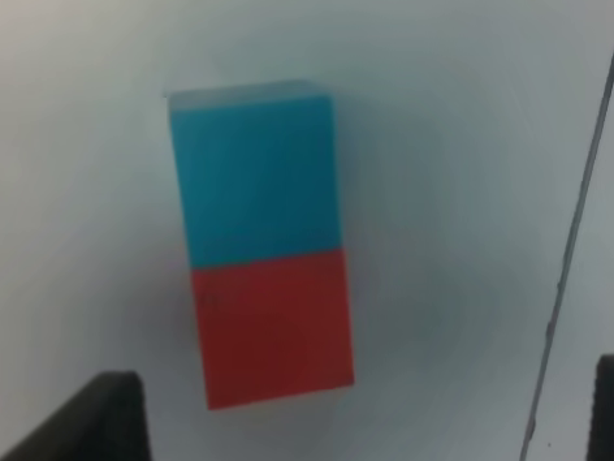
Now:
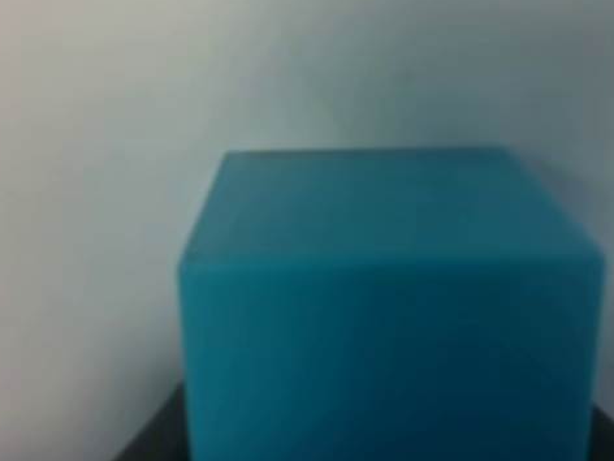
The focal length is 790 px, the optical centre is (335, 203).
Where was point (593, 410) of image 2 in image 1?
on the gripper
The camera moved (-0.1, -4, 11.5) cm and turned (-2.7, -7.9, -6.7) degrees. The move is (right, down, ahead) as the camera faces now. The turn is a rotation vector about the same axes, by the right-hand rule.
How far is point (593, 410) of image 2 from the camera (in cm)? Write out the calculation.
Match in image 1: it moves with the camera, so can't triangulate
Depth ≈ 11.6 cm
